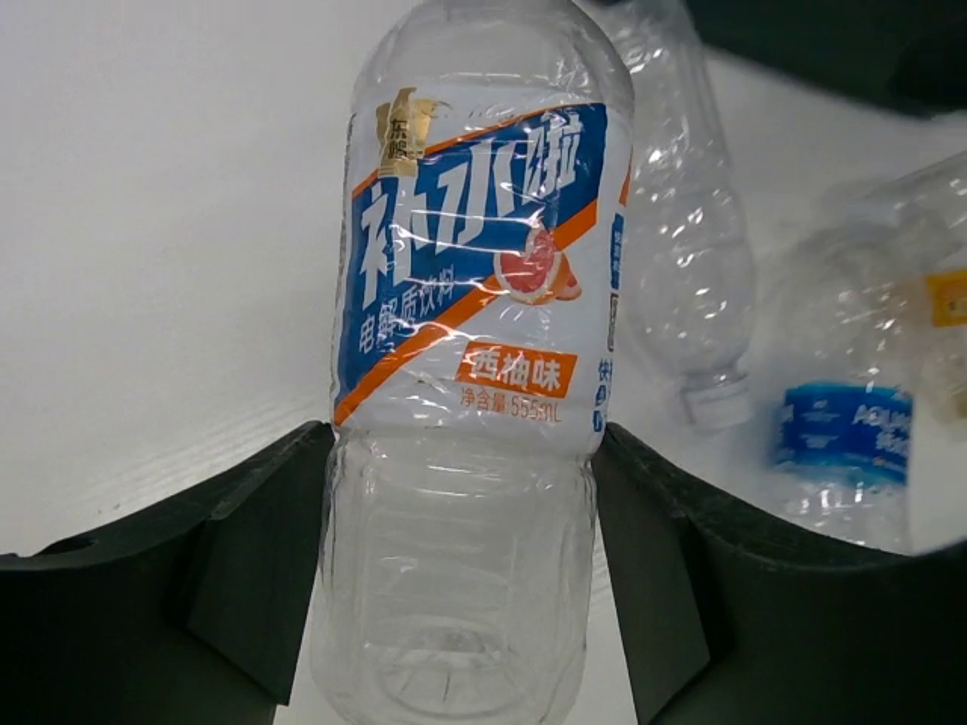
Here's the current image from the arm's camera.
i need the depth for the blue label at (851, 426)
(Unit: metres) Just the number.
0.269
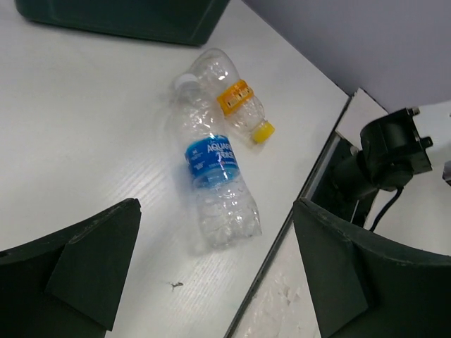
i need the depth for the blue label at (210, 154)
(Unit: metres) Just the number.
0.305
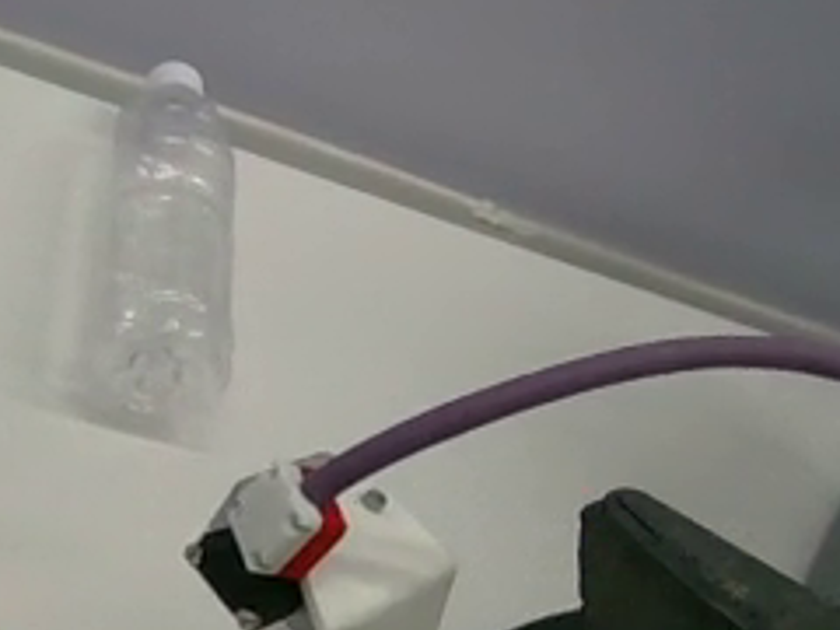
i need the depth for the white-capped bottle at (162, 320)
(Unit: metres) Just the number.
0.621
